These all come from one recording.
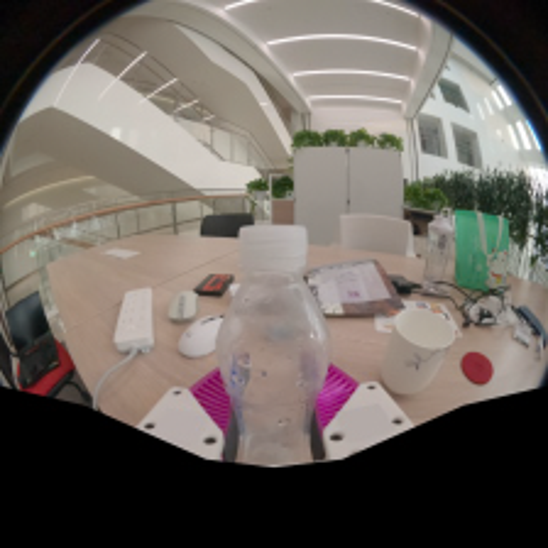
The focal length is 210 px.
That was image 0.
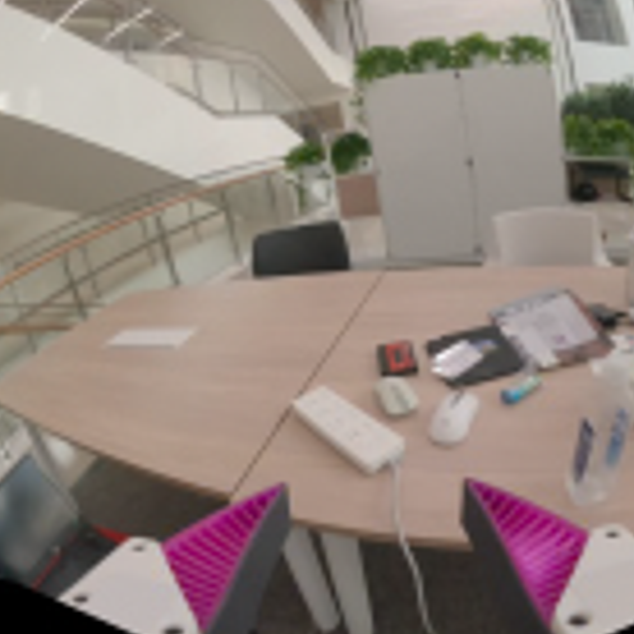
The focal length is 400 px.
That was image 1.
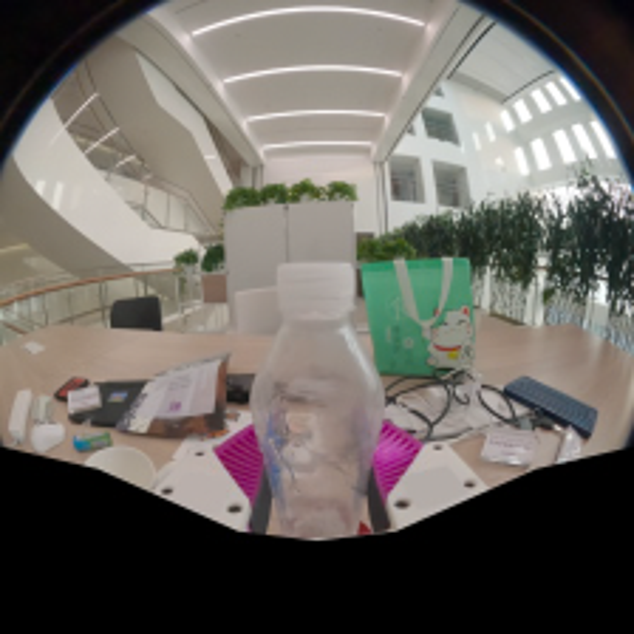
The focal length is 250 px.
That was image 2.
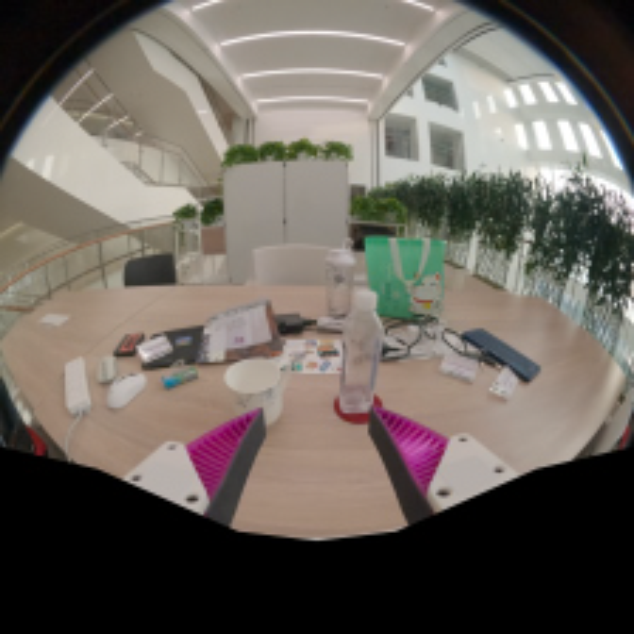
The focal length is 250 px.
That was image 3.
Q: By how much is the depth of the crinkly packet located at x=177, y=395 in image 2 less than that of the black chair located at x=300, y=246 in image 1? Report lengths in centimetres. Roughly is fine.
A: 148 centimetres
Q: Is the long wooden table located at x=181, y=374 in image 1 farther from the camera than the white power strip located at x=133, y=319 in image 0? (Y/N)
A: Y
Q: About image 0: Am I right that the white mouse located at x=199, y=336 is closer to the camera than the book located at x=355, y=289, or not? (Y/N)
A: Y
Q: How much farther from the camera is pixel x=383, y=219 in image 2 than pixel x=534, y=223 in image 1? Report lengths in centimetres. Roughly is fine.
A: 539 centimetres
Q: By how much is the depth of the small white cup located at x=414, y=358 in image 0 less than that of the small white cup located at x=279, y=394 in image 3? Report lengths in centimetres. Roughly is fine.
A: 18 centimetres
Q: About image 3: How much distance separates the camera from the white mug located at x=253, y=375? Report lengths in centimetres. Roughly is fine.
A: 40 centimetres
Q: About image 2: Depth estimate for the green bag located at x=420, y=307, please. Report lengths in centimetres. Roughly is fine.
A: 49 centimetres
